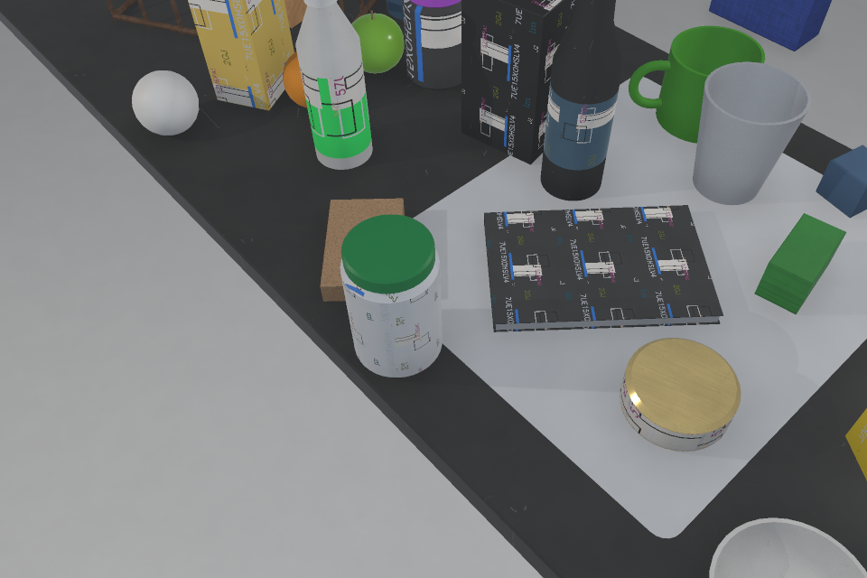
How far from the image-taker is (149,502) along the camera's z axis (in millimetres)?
1390

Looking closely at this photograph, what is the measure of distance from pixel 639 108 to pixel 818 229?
0.251 m

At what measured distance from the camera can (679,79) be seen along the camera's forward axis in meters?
0.769

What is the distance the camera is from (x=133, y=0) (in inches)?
39.45

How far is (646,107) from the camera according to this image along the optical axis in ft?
2.684

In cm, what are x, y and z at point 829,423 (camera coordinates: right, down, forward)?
(30.3, 10.3, 59.9)

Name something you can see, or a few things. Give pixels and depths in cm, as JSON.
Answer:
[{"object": "cup", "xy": [742, 143], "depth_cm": 67.9}, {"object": "box", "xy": [799, 263], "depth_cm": 64.5}]

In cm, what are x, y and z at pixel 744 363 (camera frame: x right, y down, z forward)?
(25.3, 6.0, 63.5)

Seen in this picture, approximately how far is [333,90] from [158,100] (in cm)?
19.7

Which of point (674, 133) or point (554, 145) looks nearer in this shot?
point (554, 145)

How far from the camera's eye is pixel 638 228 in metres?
0.717

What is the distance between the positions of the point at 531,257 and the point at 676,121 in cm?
23.9

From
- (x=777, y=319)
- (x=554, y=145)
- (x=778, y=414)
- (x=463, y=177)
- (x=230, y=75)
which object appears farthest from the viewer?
(x=230, y=75)

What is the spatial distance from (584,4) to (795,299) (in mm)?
299

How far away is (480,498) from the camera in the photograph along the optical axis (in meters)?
0.571

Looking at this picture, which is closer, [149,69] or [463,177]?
[463,177]

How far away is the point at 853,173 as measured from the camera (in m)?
0.710

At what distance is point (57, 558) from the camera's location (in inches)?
52.39
